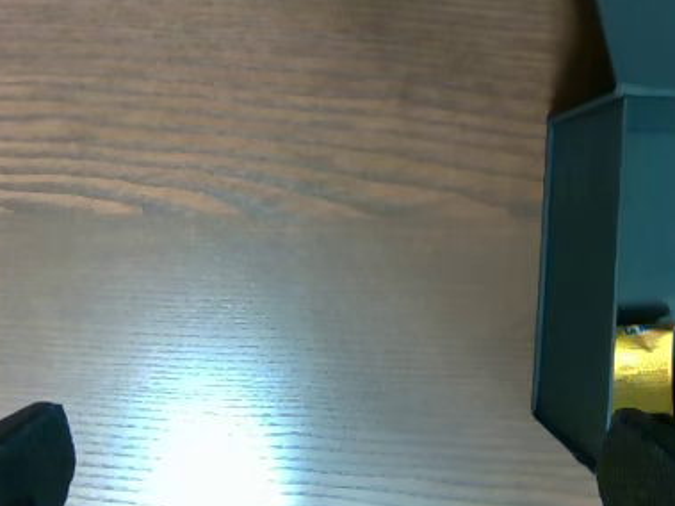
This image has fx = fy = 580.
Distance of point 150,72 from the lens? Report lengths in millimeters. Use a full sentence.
In camera coordinates, point 150,72 has a depth of 335 mm.
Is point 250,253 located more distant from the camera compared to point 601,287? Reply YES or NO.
YES
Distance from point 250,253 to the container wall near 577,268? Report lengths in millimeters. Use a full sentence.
The container wall near 577,268 and point 250,253 are 183 mm apart.
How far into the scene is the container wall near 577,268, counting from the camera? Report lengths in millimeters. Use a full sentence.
Seen from the camera, the container wall near 577,268 lies at a depth of 304 mm.
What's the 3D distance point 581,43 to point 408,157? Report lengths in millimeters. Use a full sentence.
In the real scene, point 581,43 and point 408,157 are separated by 125 mm, point to point.
